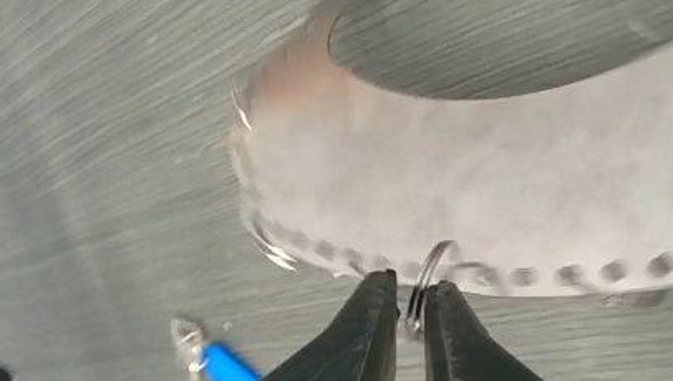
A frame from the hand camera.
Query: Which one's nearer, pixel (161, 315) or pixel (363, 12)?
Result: Pixel (363, 12).
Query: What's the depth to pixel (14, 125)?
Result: 16.4 in.
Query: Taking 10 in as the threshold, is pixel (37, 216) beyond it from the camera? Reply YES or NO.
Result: YES.
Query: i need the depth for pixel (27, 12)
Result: 15.0 in.
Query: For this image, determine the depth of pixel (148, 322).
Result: 14.8 in.
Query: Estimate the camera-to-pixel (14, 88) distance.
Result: 16.1 in.
